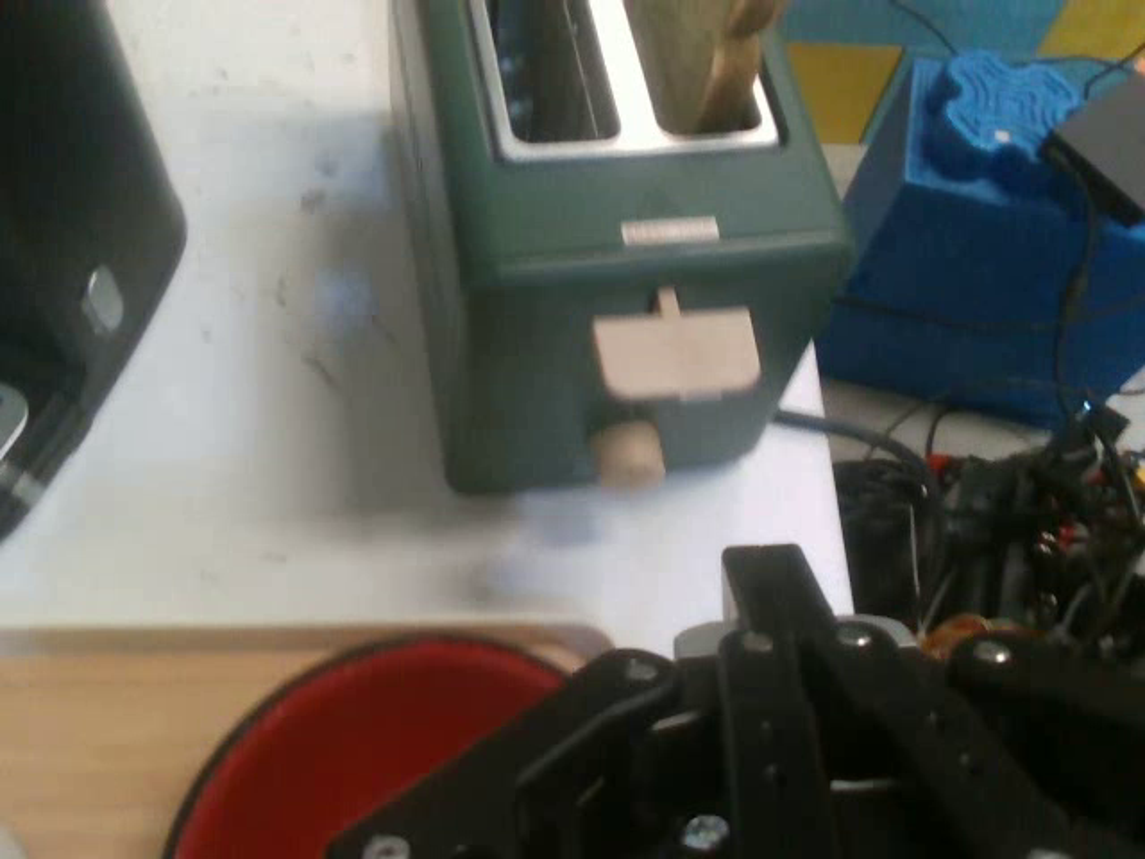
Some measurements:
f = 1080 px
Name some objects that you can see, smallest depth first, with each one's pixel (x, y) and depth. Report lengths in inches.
green toaster: [612, 292]; 12.9 in
red bowl: [337, 743]; 13.9 in
wooden tray: [101, 743]; 15.2 in
black electronic device: [92, 221]; 16.2 in
blue plastic box: [974, 256]; 37.8 in

